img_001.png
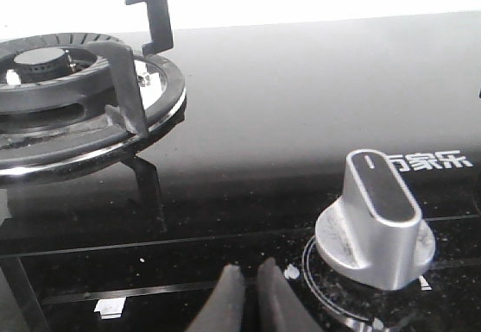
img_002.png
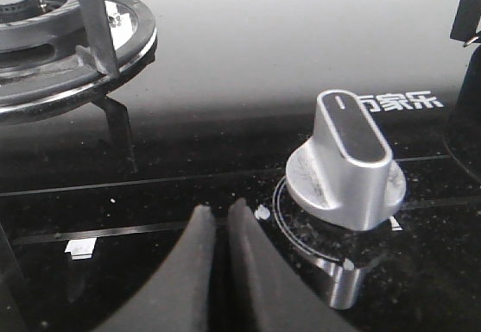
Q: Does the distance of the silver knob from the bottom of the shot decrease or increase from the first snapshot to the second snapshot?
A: increase
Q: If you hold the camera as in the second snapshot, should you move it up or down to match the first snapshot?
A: up
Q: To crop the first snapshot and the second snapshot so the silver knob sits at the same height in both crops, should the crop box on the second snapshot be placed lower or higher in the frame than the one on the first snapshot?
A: higher
